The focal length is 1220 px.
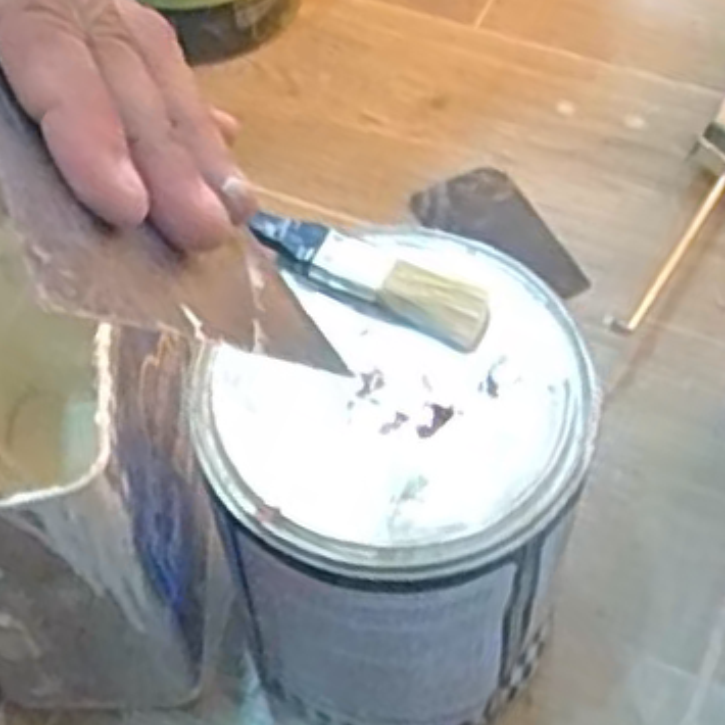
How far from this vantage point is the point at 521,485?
46.6cm

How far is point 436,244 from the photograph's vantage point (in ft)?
1.744

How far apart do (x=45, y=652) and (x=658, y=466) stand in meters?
0.347

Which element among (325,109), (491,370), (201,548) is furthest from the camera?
(325,109)

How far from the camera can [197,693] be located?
627mm

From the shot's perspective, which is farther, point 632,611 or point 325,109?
point 325,109

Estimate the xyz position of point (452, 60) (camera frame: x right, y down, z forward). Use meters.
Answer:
(0.066, -0.224, 0.889)

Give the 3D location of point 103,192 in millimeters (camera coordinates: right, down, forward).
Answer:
(-52, -34, 238)

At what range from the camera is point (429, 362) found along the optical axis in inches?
19.64

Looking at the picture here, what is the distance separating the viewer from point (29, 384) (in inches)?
26.07

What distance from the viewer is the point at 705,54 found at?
862mm

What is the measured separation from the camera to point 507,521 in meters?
0.458

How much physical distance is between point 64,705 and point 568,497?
30.0cm

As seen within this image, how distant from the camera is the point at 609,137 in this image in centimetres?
83.9

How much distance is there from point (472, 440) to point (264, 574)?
0.318 feet

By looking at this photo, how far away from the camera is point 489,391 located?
0.490 metres

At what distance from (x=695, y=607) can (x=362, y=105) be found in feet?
1.359

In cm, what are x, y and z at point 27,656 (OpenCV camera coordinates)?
(-15.2, 13.2, 55.3)

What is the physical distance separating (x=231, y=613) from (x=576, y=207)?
35.9cm

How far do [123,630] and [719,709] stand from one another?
11.84 inches

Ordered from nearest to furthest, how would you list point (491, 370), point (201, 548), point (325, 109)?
point (491, 370), point (201, 548), point (325, 109)
